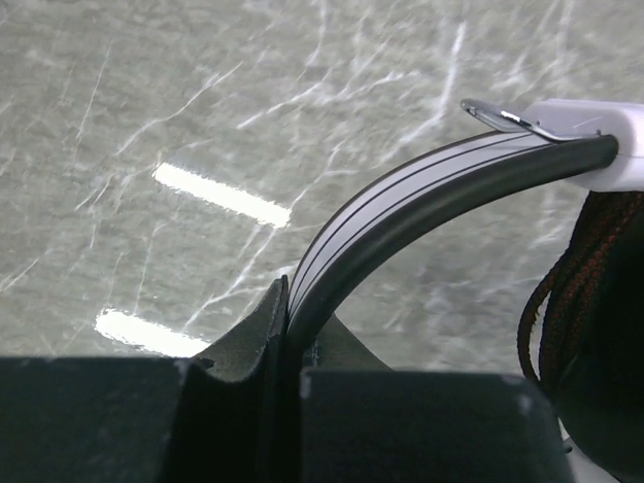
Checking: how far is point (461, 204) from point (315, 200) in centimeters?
27.2 centimetres
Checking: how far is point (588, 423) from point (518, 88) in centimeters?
33.4 centimetres
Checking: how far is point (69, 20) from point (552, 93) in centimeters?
43.3 centimetres
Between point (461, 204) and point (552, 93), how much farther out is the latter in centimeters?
29.6 centimetres
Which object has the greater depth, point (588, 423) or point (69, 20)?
point (69, 20)
